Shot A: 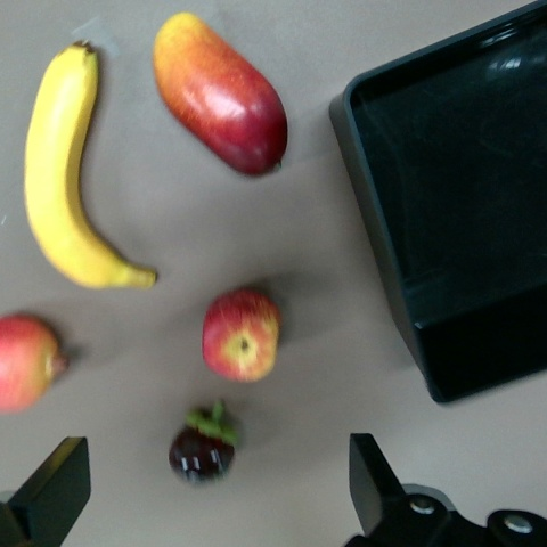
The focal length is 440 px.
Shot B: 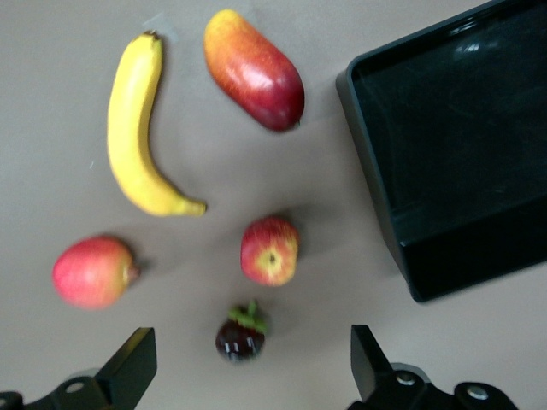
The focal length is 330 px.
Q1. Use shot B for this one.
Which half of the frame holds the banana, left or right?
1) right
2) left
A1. 2

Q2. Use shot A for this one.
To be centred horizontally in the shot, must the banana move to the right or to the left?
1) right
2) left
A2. 1

